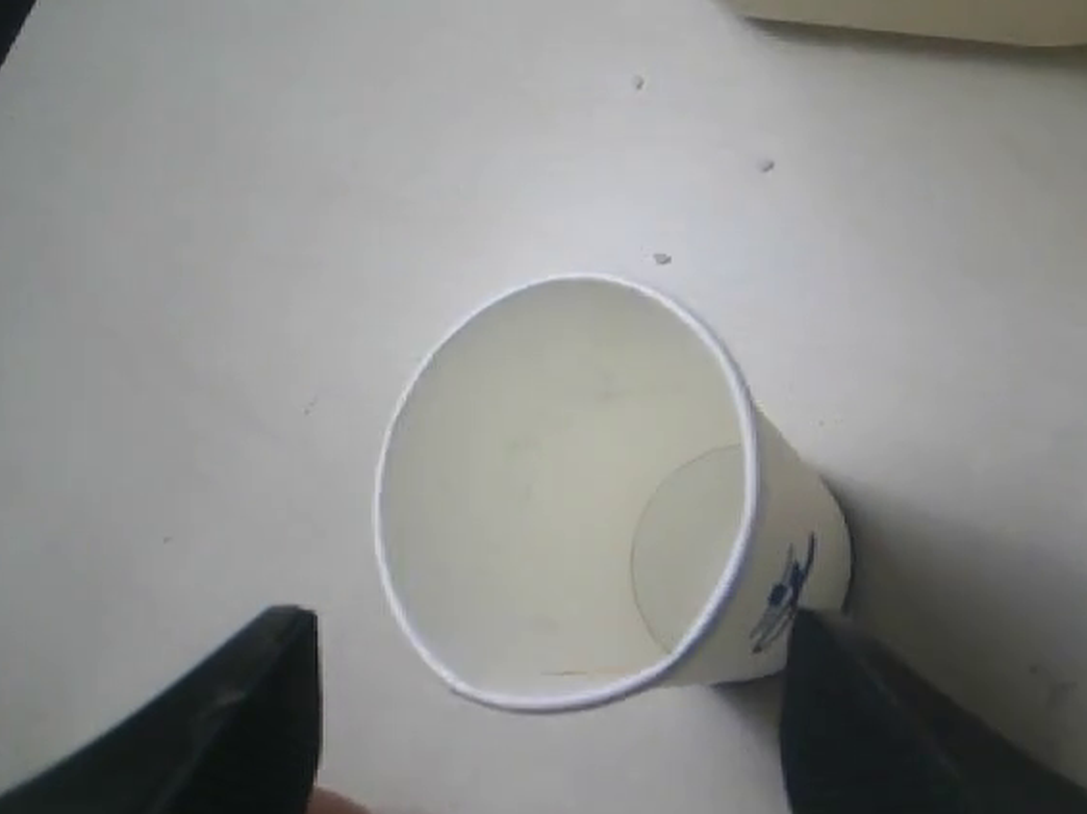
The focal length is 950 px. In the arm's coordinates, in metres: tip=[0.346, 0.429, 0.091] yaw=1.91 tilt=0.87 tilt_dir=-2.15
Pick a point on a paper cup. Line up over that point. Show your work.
Paper cup: pixel (599, 528)
Spot straight below the gripper: (637, 678)
Offset right in the picture ≈ -0.051 m
Offset up in the picture ≈ 0.038 m
Picture right, in the arm's axes = (cos(yaw), sin(yaw)) = (cos(1.91), sin(1.91)) = (-0.333, 0.943)
Picture up, in the arm's axes = (-sin(yaw), cos(yaw)) = (-0.943, -0.333)
Move = offset right × picture right + offset up × picture up = -0.051 × (-0.333, 0.943) + 0.038 × (-0.943, -0.333) = (-0.019, -0.061) m
Target = tip + move = (0.346, 0.429) + (-0.019, -0.061) = (0.327, 0.368) m
Distance to move = √((-0.019)² + (-0.061)²) = 0.064 m
Lined up to begin with (within 0.02 m)? 0.064 ≥ 0.02, so no
